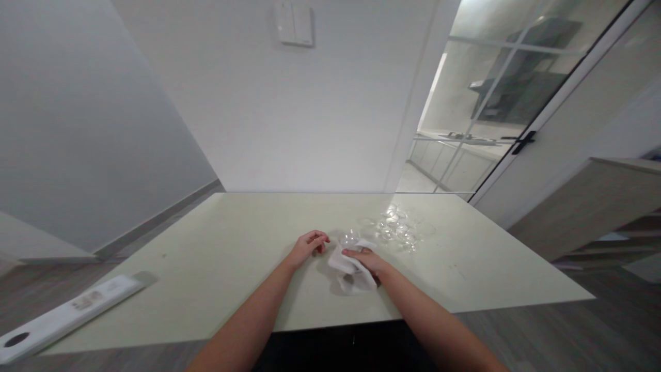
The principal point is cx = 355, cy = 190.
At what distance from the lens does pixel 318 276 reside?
16.49 inches

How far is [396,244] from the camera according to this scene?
546 mm

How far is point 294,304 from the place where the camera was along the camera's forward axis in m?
0.378

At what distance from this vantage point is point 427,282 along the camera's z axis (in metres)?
0.428

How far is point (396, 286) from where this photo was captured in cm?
38.2

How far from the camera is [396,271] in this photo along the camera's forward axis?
407 mm

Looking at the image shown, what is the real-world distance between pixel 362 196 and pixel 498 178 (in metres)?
1.026

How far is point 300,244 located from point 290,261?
0.178 feet

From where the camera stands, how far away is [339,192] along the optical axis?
0.818 meters

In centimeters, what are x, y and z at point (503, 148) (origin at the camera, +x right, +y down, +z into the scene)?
(160.5, -60.5, 175.8)

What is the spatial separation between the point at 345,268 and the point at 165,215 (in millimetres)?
2475

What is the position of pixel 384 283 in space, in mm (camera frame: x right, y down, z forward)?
(72, 297, 395)

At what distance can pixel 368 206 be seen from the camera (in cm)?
70.8

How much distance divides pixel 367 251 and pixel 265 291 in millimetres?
249

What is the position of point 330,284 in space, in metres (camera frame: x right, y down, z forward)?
(-0.062, 0.308, 0.403)

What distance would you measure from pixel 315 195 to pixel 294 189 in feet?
0.366

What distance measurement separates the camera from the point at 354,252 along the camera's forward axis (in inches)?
16.05

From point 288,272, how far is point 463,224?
68.0cm
